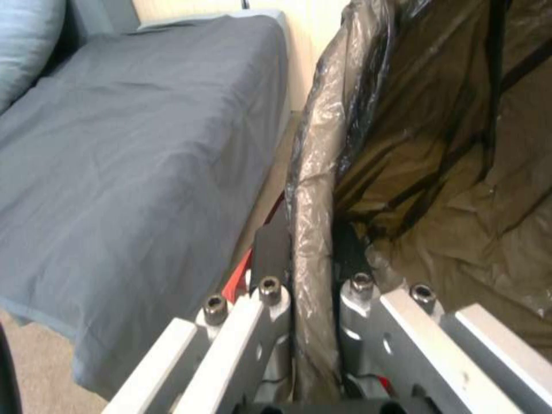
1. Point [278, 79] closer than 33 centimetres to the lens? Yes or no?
no
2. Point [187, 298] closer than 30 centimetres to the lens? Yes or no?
no
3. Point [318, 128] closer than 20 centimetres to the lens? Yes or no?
yes
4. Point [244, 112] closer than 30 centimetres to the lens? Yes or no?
no
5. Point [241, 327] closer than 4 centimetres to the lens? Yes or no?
no
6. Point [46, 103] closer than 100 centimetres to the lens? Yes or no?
yes
